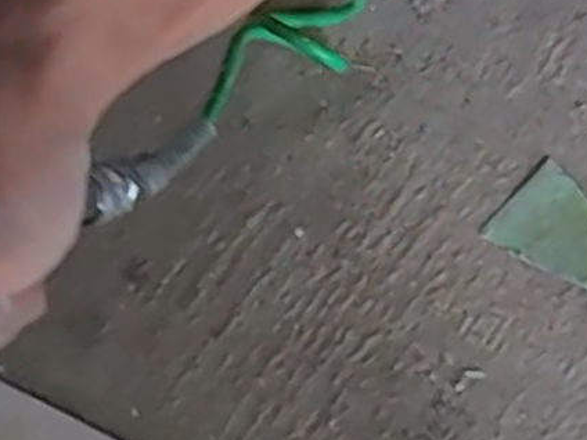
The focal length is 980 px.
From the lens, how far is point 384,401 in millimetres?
519

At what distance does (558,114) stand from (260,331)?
208mm

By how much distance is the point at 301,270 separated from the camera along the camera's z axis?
0.536 m

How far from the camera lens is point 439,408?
51.5cm

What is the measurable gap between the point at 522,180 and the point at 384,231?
83mm

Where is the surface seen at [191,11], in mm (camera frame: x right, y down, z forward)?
(-34, -70, 332)

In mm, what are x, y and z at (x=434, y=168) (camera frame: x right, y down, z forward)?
(79, -29, 543)

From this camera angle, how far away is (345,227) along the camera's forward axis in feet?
1.773

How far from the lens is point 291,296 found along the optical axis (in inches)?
21.02

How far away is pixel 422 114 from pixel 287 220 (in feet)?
0.322

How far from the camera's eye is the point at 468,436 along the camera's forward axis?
0.511 m

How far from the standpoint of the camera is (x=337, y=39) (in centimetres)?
56.4

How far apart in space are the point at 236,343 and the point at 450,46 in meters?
0.209

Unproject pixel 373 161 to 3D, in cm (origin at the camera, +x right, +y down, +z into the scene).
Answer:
(4.5, -3.3, 54.7)

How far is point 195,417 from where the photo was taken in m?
0.526

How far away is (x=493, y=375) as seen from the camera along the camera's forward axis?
51.5cm

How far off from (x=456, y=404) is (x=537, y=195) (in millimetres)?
123

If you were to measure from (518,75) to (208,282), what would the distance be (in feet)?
0.695
